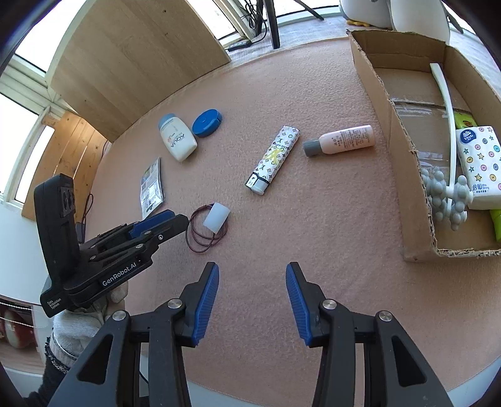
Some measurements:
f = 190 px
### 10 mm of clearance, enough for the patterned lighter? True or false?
False

